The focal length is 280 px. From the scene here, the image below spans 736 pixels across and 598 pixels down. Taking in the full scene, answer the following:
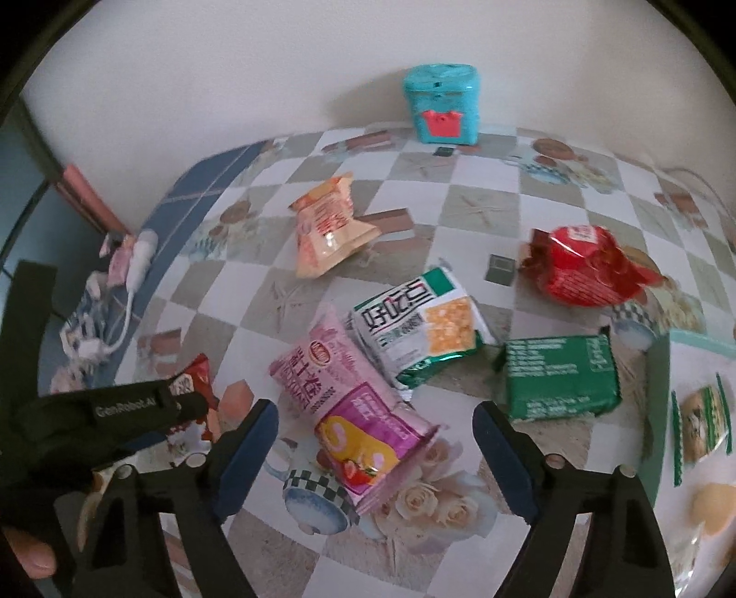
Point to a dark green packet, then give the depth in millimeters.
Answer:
(561, 373), 121 millimeters

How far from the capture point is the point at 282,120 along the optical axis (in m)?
0.371

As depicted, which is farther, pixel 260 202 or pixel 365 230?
pixel 260 202

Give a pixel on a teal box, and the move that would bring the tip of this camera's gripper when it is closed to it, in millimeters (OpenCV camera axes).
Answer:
(444,106), offset (73, -262, 92)

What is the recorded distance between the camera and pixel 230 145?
0.441 meters

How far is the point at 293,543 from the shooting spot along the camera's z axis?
13.3 centimetres

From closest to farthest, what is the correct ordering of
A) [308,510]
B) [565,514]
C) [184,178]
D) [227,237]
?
1. [565,514]
2. [308,510]
3. [227,237]
4. [184,178]

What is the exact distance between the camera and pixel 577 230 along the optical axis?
0.379 ft

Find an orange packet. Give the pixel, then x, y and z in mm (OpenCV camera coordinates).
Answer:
(329, 226), at (-30, -69, 188)

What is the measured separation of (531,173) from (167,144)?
764 mm

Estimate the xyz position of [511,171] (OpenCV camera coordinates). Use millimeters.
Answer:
(138, -153, 230)

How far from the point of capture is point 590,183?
0.664 feet

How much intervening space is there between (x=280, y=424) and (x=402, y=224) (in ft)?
0.589

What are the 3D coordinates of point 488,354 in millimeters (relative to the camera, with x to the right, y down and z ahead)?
(70, 18, 161)

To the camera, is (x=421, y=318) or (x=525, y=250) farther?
(x=525, y=250)

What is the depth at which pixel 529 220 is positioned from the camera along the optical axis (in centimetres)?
19.7

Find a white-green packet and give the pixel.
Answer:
[423, 331]

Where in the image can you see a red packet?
(584, 267)

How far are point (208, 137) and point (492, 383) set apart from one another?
2.167 feet

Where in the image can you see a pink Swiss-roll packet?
(341,396)

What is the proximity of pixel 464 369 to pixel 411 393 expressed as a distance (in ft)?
0.114

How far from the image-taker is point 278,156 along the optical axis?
1.163ft

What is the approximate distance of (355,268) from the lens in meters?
0.215
